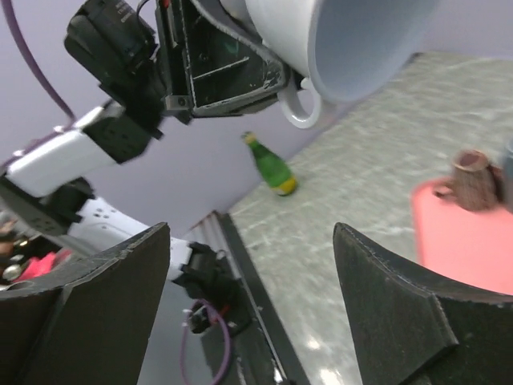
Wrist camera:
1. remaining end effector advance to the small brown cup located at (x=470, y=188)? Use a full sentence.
Along the tool axis, the small brown cup located at (x=470, y=188) sits beyond the tool tip by 0.223 m.
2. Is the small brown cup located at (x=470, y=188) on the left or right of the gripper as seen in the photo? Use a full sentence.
Relative to the end effector, the small brown cup located at (x=470, y=188) falls on the right.
